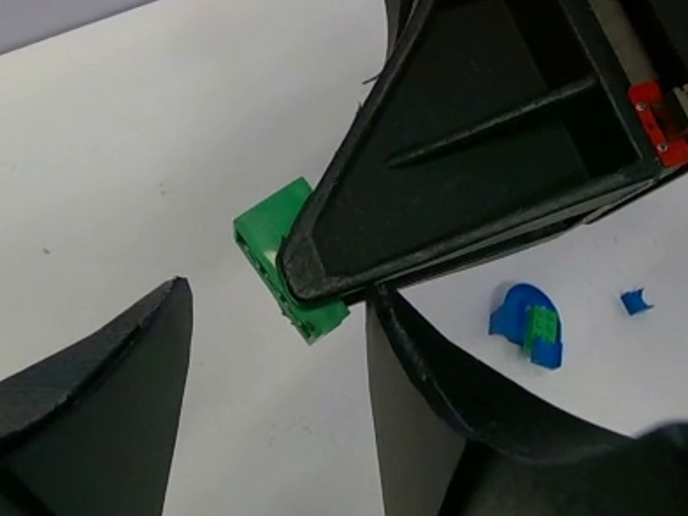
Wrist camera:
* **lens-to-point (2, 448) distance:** 6.2 cm
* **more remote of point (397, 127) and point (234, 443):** Point (234, 443)
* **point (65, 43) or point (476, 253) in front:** Point (476, 253)
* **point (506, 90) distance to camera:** 15.7 cm
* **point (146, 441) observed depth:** 11.1 cm
